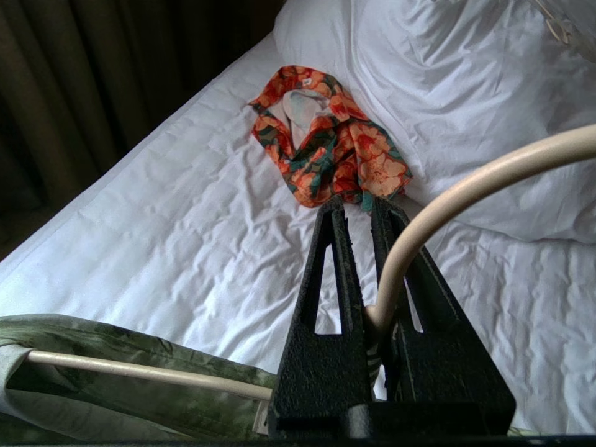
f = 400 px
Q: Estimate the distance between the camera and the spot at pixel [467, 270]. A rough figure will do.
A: 76 cm.
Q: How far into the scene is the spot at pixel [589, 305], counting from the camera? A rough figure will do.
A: 72 cm.
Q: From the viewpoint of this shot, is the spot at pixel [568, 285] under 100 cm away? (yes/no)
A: Yes.
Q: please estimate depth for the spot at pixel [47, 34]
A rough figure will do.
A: 128 cm.
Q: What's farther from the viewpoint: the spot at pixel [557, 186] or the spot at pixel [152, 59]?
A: The spot at pixel [152, 59].
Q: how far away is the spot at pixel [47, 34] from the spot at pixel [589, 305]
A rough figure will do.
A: 161 cm.
